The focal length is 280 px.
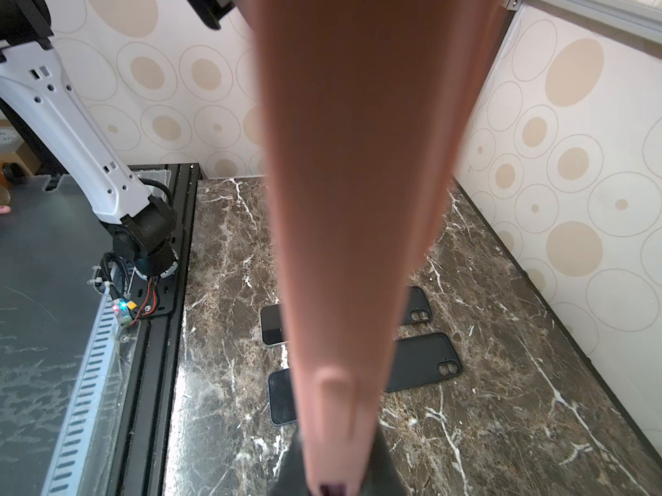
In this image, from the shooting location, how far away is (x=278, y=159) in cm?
3.3

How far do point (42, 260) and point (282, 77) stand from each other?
2.331 ft

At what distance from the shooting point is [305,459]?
0.203 ft

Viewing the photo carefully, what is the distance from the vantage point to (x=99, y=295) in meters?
0.487

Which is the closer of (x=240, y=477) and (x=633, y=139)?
(x=240, y=477)

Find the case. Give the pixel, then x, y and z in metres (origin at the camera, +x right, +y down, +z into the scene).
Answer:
(421,364), at (0.154, 0.185, 0.471)

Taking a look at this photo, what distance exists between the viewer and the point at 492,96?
2.296ft

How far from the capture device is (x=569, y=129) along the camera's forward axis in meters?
0.535

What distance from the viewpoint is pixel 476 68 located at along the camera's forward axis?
0.115 ft

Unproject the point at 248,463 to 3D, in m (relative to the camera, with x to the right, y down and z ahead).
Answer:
(-0.108, 0.267, 0.373)

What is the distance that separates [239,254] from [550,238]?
0.665 meters

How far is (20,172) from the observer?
0.629 meters

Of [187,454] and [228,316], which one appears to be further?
[228,316]

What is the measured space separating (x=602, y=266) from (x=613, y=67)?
325 millimetres

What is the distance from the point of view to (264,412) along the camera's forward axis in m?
0.409

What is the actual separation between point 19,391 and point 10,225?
33.7 centimetres

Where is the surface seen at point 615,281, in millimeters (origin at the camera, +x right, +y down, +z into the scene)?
(513, 56, 487)

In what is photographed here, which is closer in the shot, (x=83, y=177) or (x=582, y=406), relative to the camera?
(x=83, y=177)
